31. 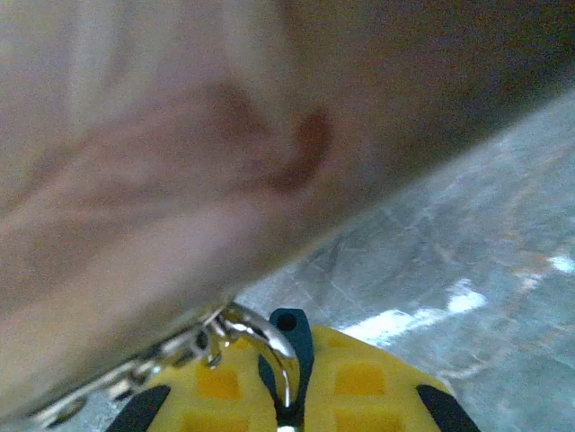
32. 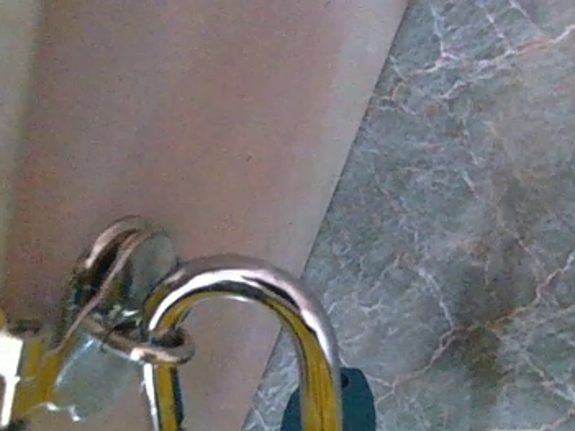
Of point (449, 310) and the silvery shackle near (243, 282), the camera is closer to the silvery shackle near (243, 282).
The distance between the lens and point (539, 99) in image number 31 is 9.3 cm.
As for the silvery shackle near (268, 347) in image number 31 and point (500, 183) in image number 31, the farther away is point (500, 183) in image number 31.
